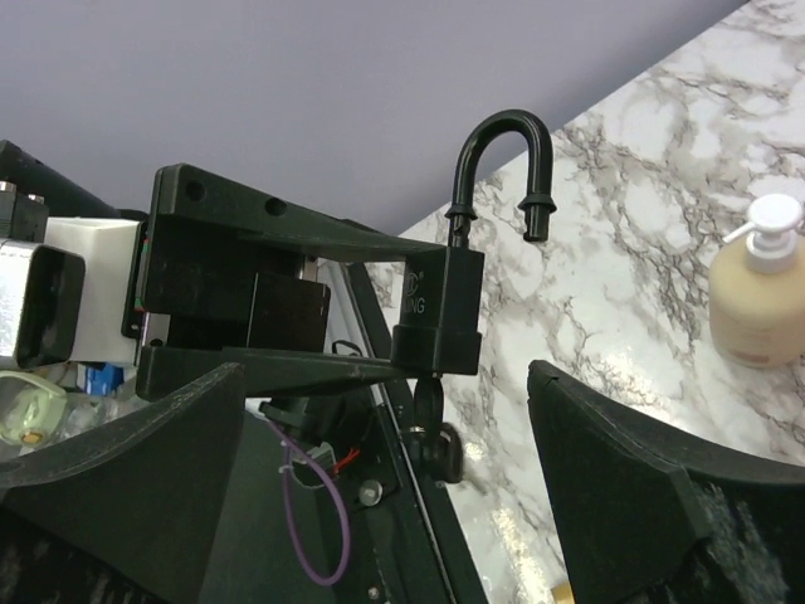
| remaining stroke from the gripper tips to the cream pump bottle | 16.2 cm |
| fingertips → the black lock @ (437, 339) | 3.7 cm |
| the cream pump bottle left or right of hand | Right |
